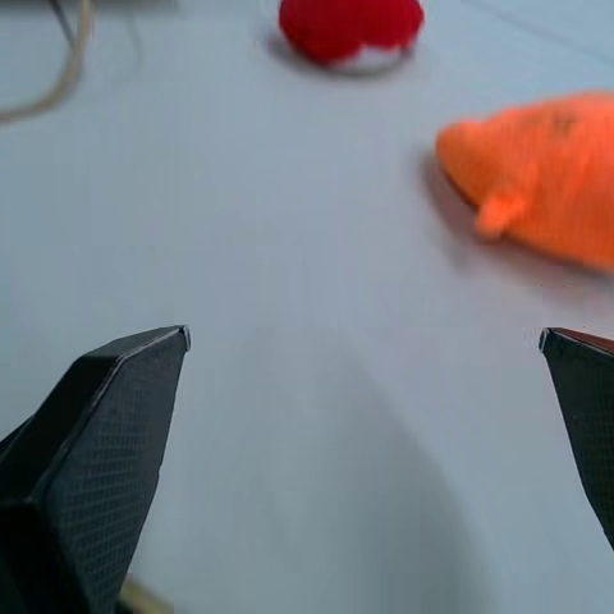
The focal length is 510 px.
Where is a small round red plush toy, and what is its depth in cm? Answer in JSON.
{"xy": [353, 35], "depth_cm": 24.6}
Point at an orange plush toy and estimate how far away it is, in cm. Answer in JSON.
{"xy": [609, 182], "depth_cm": 16.2}
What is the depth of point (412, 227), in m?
0.204
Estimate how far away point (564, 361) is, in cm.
9.5
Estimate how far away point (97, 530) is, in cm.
6.4
